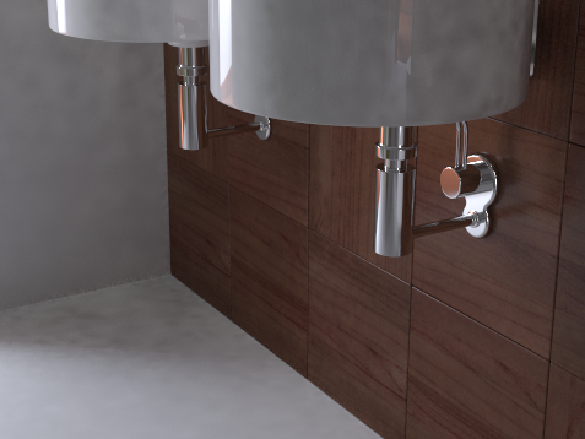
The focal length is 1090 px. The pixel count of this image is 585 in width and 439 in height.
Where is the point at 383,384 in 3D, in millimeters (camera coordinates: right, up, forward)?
(158, -287, 1916)

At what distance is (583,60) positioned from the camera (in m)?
1.38

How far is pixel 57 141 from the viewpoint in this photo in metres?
2.40

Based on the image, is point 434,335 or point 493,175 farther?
point 434,335

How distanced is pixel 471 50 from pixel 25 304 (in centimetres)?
153

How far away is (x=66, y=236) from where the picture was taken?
2.48m

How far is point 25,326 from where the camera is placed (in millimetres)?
2372

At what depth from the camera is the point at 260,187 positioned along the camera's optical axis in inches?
85.8

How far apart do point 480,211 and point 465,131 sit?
0.42ft

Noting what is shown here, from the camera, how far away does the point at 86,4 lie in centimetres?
176

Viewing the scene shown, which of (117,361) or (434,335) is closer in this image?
(434,335)

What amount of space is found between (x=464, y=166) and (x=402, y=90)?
351 millimetres

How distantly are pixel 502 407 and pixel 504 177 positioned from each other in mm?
354

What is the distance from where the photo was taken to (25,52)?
7.56ft

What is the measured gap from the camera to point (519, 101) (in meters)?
1.34

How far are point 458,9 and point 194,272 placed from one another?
4.68 ft

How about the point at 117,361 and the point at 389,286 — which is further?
the point at 117,361

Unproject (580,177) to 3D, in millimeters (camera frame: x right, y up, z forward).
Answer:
(373, 55, 1423)

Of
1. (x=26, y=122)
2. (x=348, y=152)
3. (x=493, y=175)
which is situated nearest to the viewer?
(x=493, y=175)

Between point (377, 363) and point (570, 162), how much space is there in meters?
0.63

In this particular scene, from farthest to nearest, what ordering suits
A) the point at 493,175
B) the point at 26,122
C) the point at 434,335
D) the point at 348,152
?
the point at 26,122
the point at 348,152
the point at 434,335
the point at 493,175

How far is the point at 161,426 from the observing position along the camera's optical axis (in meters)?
1.98

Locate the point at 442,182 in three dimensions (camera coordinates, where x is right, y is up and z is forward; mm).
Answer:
(216, 54, 1577)
